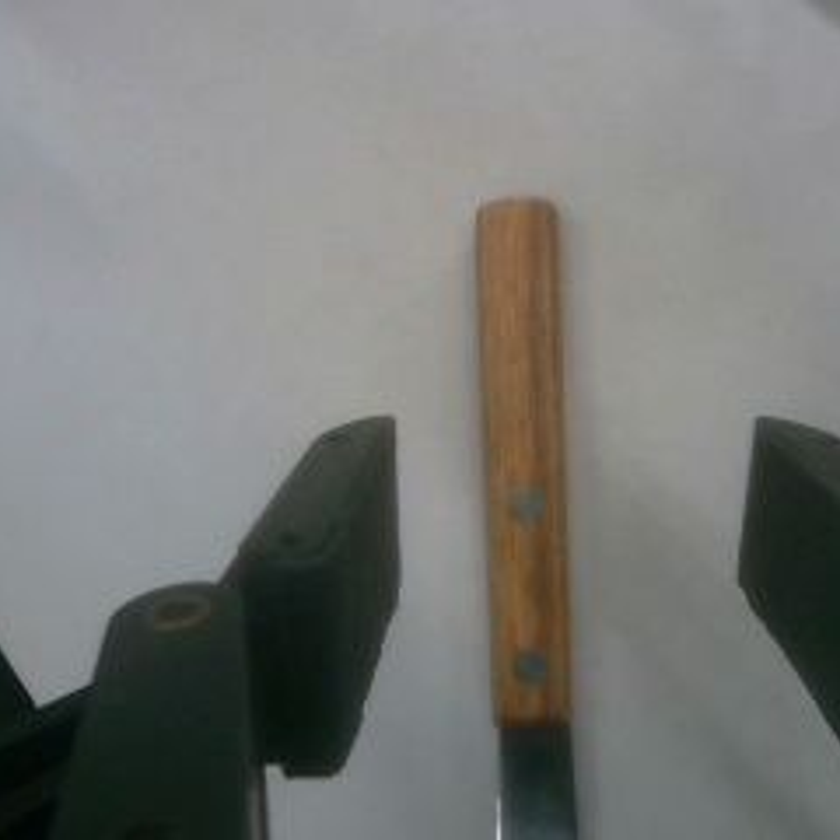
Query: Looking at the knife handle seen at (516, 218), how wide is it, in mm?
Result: 14 millimetres
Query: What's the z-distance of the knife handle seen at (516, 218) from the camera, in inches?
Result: 5.9 inches
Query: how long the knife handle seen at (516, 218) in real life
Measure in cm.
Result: 9.7 centimetres
